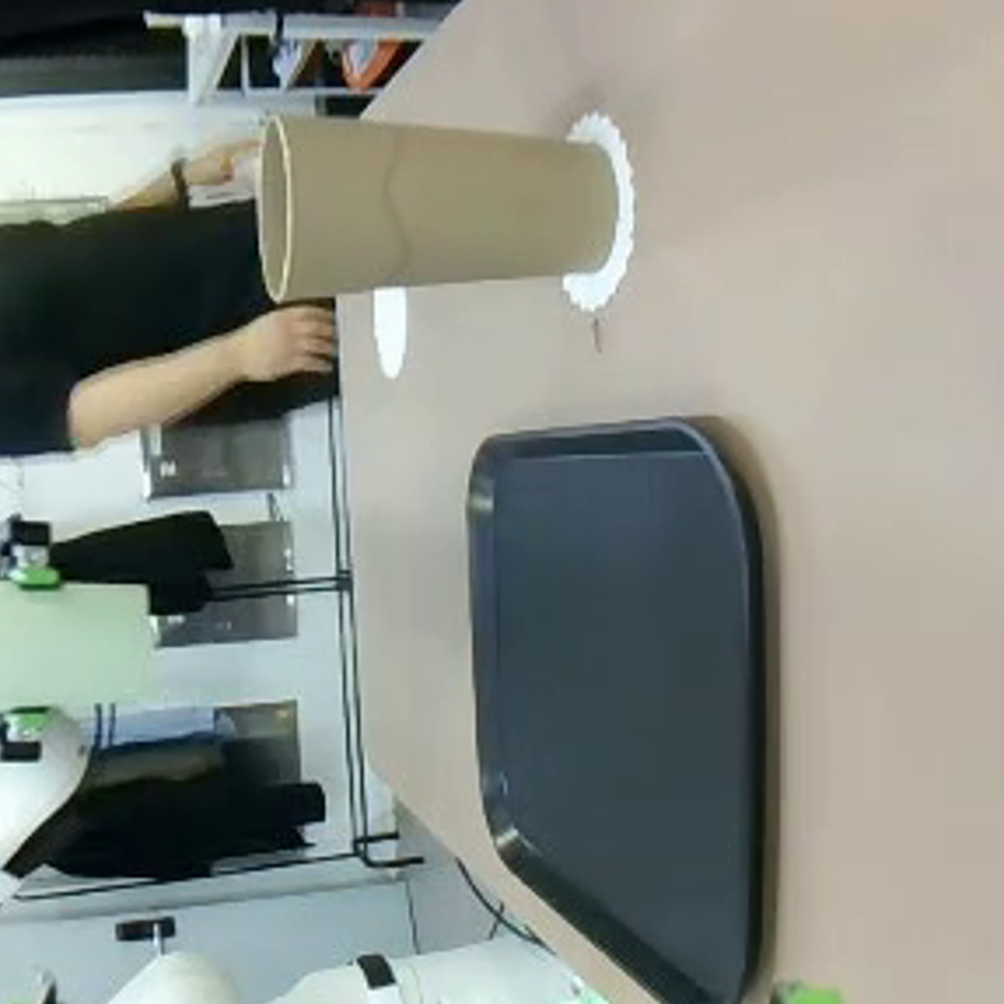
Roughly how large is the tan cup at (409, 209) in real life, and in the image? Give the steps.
Real span ≈ 16.8 cm
Edges: (260, 209), (617, 209)
Span in pixels = 617 - 260 = 357 px
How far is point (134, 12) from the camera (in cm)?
218.4
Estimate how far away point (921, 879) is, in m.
0.390
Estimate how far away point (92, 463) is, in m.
4.166
